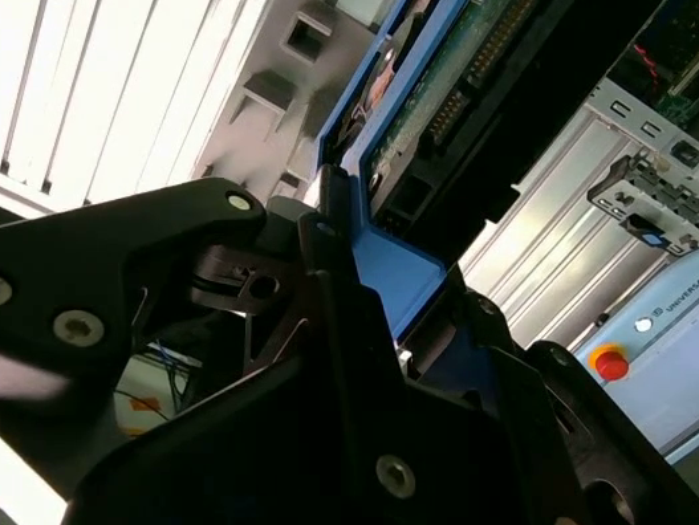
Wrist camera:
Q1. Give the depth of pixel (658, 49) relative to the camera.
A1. 0.374 meters

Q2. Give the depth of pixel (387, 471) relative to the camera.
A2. 0.068 meters

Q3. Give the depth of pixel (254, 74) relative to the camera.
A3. 0.427 meters

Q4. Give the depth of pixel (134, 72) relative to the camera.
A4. 0.438 meters

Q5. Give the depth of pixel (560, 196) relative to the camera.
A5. 0.491 meters

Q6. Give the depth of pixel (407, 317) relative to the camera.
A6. 0.138 meters

